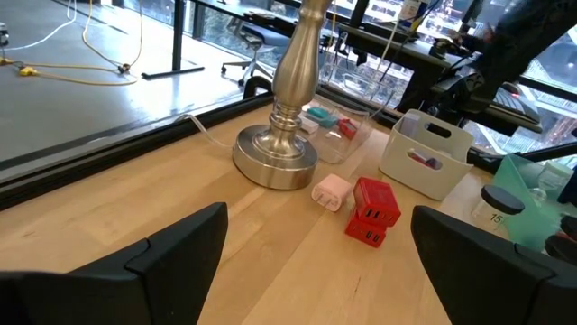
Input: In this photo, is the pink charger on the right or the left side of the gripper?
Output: right
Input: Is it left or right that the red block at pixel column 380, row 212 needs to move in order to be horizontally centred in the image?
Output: left
